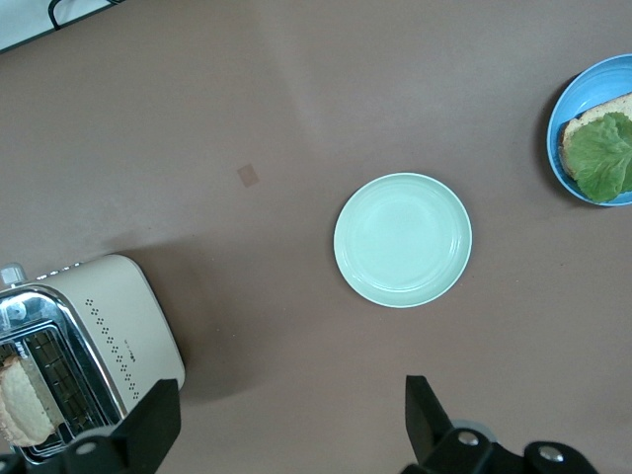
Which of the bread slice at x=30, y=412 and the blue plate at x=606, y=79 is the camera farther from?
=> the blue plate
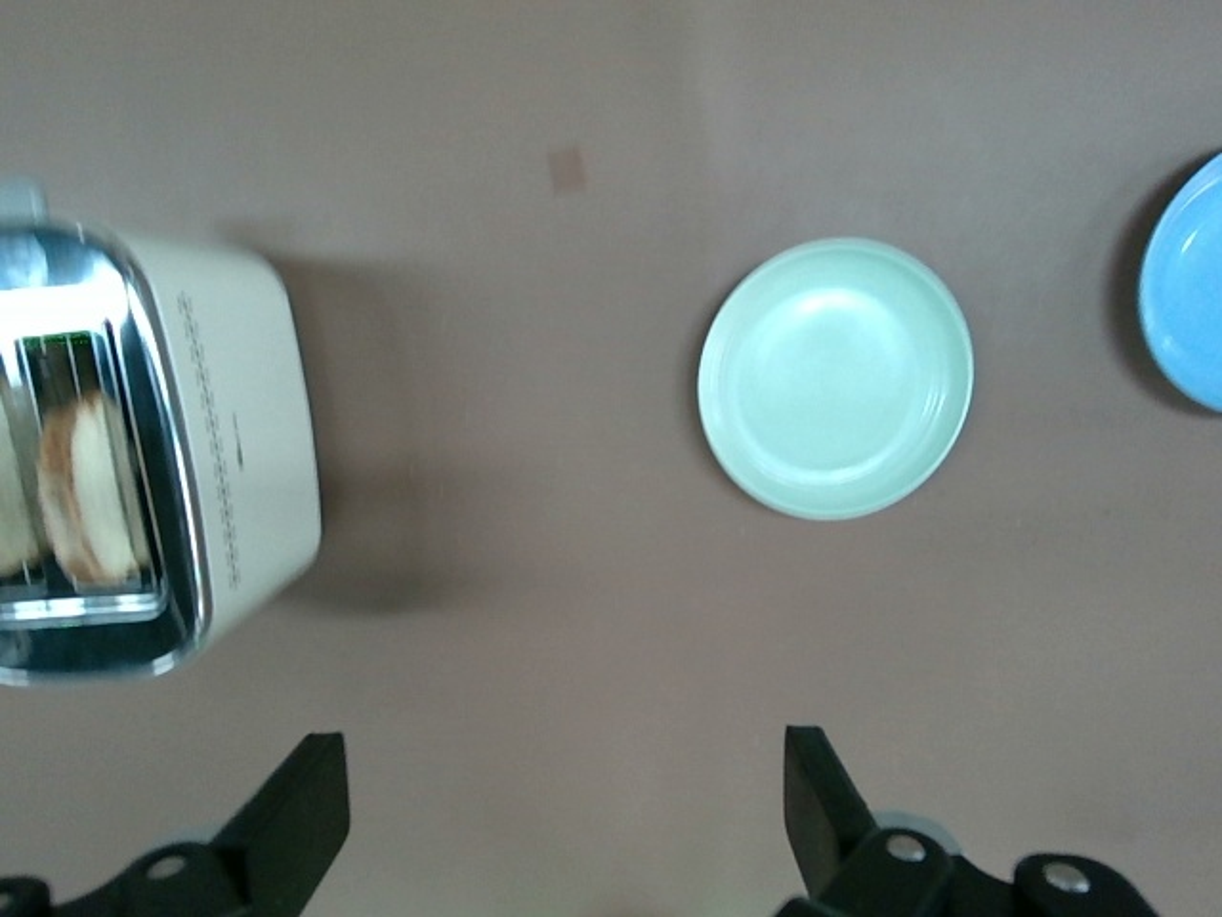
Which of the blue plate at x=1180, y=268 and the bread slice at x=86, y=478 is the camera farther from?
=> the blue plate
